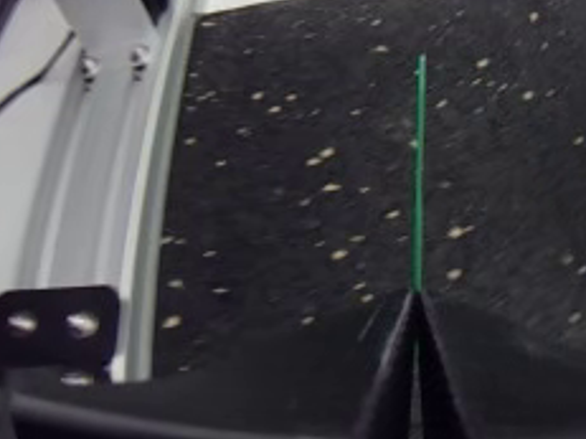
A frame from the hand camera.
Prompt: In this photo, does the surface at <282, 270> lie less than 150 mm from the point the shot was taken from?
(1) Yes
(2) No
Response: (2) No

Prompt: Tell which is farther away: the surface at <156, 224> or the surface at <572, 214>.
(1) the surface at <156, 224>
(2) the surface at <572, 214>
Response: (1) the surface at <156, 224>

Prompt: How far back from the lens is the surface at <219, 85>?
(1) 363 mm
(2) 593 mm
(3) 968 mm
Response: (1) 363 mm

